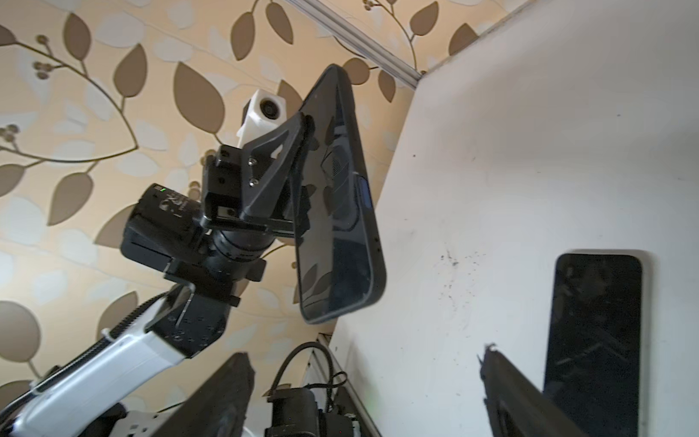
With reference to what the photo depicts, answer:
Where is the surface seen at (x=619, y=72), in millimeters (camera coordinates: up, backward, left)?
(150, -292, -297)

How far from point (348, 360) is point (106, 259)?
538mm

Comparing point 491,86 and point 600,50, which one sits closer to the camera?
point 600,50

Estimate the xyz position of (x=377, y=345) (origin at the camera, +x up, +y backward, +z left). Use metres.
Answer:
(-0.215, -0.534, -0.053)

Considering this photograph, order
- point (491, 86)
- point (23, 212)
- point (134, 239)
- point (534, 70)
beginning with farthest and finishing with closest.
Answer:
point (23, 212) → point (491, 86) → point (534, 70) → point (134, 239)

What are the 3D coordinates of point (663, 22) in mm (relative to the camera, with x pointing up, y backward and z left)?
(189, -267, -322)

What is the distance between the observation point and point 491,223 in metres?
0.385

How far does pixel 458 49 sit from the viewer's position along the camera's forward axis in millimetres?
656

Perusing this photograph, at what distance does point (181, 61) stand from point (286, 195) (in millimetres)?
613

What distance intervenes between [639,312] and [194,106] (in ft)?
2.621

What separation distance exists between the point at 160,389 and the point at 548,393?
756mm

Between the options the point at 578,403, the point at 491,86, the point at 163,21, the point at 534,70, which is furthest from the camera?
the point at 163,21

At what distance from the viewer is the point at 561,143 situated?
32.9 cm

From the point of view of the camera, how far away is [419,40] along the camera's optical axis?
0.705 m

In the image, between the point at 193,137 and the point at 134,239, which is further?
the point at 193,137

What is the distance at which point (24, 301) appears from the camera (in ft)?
1.950

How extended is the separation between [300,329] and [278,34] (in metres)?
0.713

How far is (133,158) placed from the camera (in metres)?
0.637

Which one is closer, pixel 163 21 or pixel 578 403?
pixel 578 403

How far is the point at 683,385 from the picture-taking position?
18.9 centimetres

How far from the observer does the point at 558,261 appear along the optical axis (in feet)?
0.918

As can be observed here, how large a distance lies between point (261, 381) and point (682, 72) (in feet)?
2.912

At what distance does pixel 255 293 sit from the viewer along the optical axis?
0.736m
